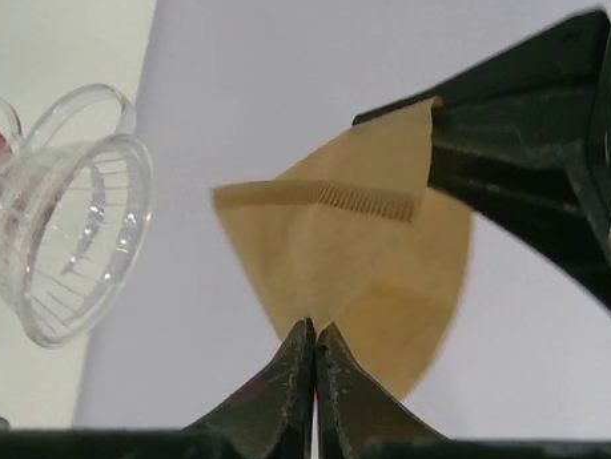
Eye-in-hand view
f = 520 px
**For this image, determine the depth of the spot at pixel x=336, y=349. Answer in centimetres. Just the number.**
11.2

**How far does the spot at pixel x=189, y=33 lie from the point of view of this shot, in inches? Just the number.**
25.8

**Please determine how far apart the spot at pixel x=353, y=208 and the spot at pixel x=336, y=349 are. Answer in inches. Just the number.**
2.2

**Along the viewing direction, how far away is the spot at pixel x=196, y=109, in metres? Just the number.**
0.676

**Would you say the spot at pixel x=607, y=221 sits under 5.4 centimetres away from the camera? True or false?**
false

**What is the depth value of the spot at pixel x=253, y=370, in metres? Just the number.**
0.747

